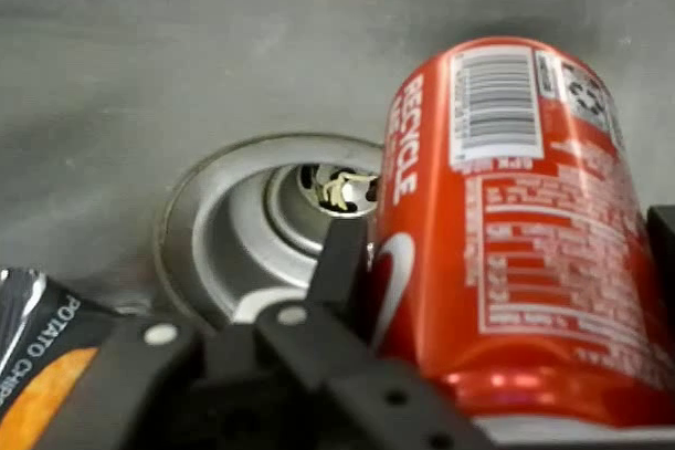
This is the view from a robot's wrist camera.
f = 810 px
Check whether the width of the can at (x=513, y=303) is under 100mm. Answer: yes
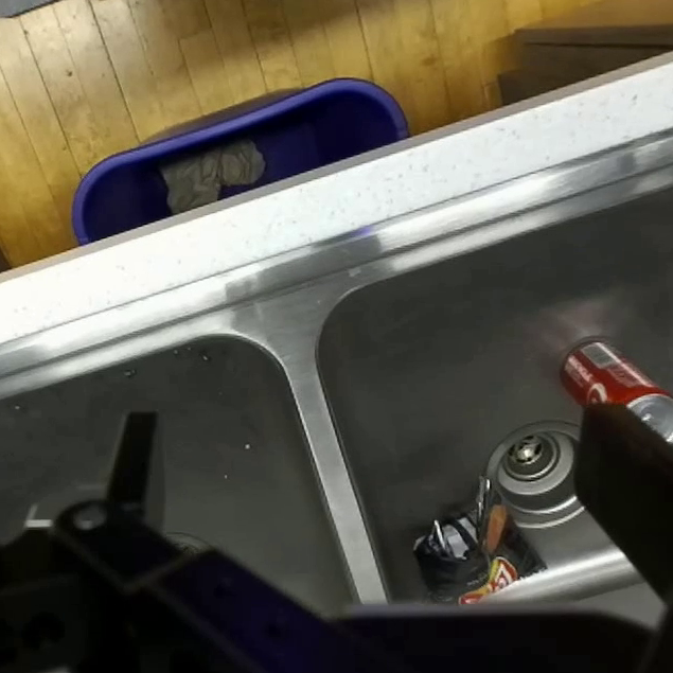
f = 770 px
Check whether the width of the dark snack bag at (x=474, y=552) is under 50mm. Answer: no
